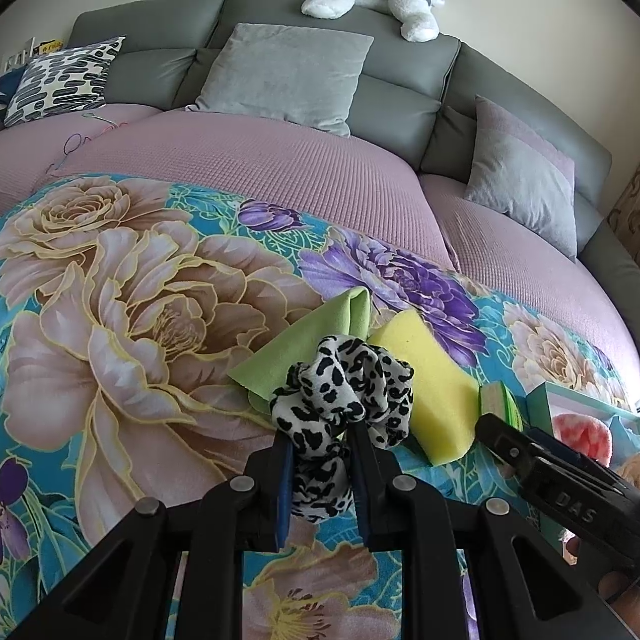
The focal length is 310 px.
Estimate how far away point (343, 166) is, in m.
0.46
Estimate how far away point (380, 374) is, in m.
0.12
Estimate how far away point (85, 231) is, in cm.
22.2
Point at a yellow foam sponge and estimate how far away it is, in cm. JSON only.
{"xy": [446, 394], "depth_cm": 18.4}
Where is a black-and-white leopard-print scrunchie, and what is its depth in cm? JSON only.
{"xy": [376, 394], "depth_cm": 11.9}
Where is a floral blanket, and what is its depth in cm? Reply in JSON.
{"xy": [77, 351], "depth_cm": 16.2}
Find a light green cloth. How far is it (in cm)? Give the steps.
Pixel: (345, 314)
Endpoints: (250, 391), (369, 298)
Size in pixels = √((369 - 250)² + (391 - 298)²) = 151 px
Physical size ≈ 8.9 cm
Depth = focal length · physical size / size in pixels = 310 · 8.9 / 151 = 18.3 cm
